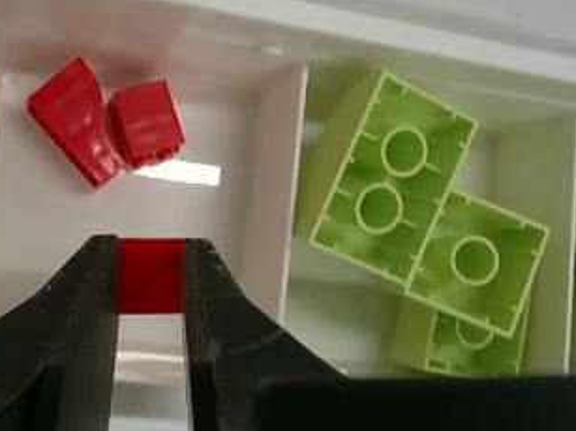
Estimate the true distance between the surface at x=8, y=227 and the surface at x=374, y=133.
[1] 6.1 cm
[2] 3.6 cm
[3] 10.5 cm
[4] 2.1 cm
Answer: 3
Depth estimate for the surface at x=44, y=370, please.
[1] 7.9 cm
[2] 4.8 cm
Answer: 1
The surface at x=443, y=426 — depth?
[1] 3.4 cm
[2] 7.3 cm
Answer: 1
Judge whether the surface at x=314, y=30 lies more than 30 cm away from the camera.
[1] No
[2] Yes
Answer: 1
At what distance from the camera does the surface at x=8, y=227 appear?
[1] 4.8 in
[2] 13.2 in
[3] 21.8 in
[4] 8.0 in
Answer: 4
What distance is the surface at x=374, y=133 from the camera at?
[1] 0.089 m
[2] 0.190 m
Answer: 2
